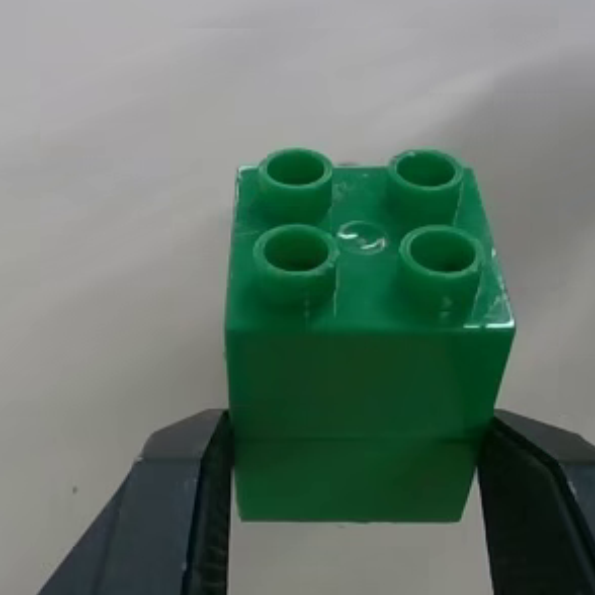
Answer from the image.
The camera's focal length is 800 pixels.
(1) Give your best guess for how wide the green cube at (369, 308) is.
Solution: ~3.2 cm
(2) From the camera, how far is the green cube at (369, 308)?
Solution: ~9.2 cm
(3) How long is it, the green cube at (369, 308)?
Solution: ~4.8 cm
